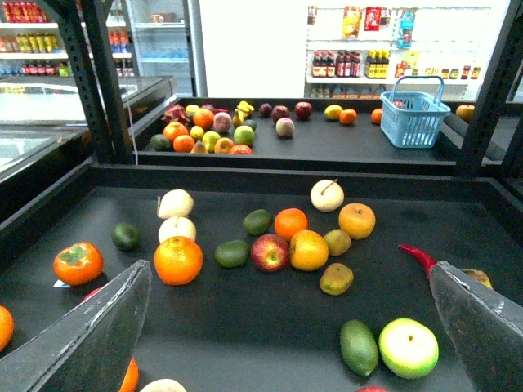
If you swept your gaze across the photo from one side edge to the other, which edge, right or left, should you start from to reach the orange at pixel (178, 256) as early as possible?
Left.

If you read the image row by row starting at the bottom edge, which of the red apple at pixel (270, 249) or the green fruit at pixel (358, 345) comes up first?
The green fruit.

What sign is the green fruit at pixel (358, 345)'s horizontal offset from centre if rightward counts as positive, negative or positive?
Positive.

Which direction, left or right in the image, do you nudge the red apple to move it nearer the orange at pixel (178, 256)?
Left.

